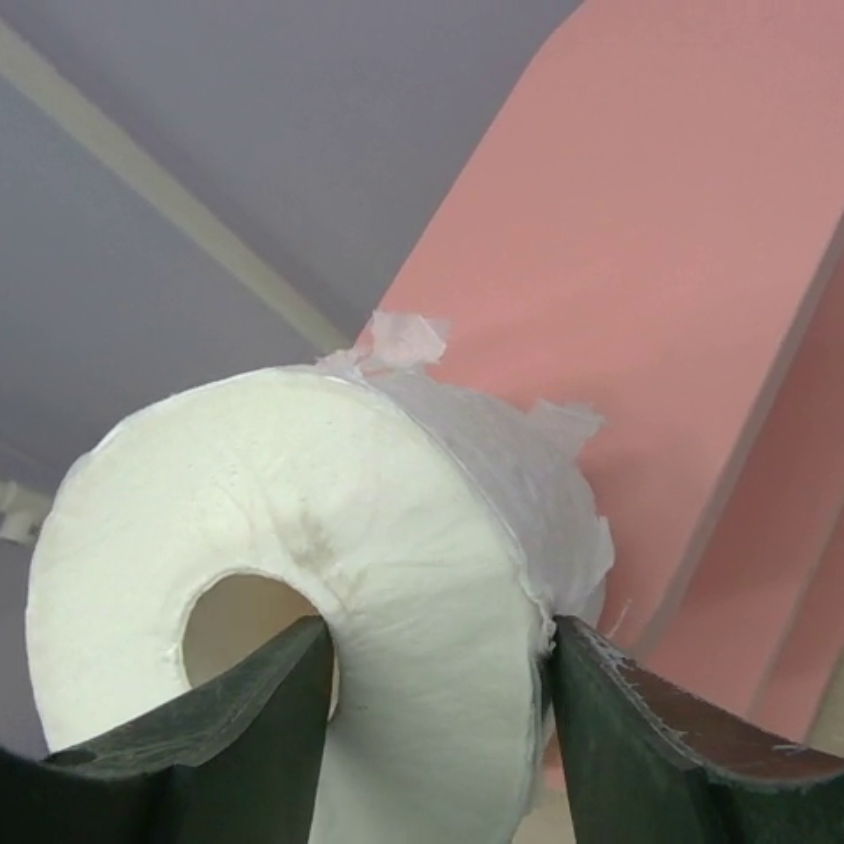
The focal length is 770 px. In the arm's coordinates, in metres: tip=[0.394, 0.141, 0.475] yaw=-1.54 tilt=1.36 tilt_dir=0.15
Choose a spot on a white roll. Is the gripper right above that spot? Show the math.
White roll: at (341, 491)
Spot straight below the gripper: (439, 619)
Error right in the picture ≈ -0.002 m
Error up in the picture ≈ 0.013 m
Picture right, in the arm's axes = (cos(yaw), sin(yaw)) = (cos(-1.54), sin(-1.54)) = (0.031, -1.000)
Picture up, in the arm's axes = (-sin(yaw), cos(yaw)) = (1.000, 0.031)
Move = error right * picture right + error up * picture up = -0.002 * (0.031, -1.000) + 0.013 * (1.000, 0.031) = (0.013, 0.002) m
Goal = tip + move = (0.394, 0.141) + (0.013, 0.002) = (0.407, 0.143) m
Distance to move = sqrt(0.013^2 + 0.002^2) = 0.013 m
Lined up (within 0.02 m)? 0.013 < 0.02, so yes
